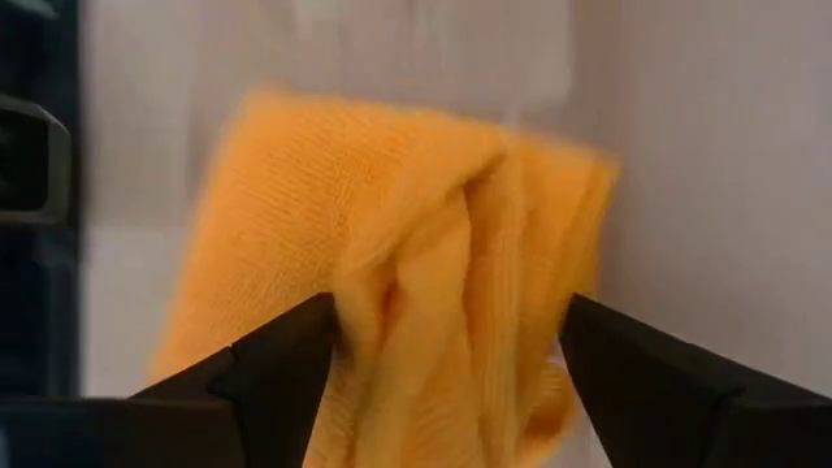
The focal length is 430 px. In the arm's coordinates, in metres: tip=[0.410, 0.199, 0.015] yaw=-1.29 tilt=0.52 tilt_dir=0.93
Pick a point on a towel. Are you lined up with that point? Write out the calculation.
Towel: at (420, 212)
Going straight down, the gripper lands at: (453, 309)
Gap right in the image: about -0.004 m
Gap up in the image: about 0.023 m
Image right, in the arm's axes = (cos(yaw), sin(yaw)) = (cos(-1.29), sin(-1.29)) = (0.277, -0.961)
Image up, in the arm's axes = (-sin(yaw), cos(yaw)) = (0.961, 0.277)
Move = gap right * image right + gap up * image up = -0.004 * (0.277, -0.961) + 0.023 * (0.961, 0.277) = (0.021, 0.010) m
Goal = tip + move = (0.410, 0.199) + (0.021, 0.010) = (0.431, 0.209) m
Distance to move = sqrt(0.021^2 + 0.010^2) = 0.023 m
Lined up (within 0.02 m)? 0.023 >= 0.02, so no
